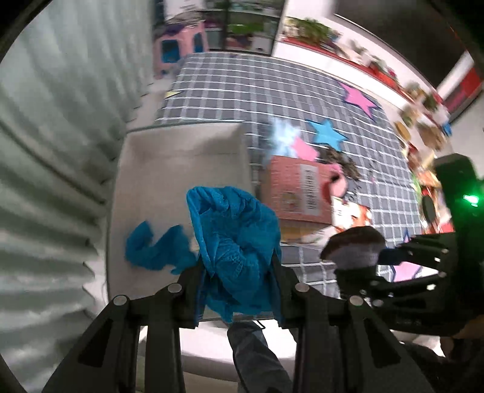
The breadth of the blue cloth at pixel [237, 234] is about 4.5 cm.
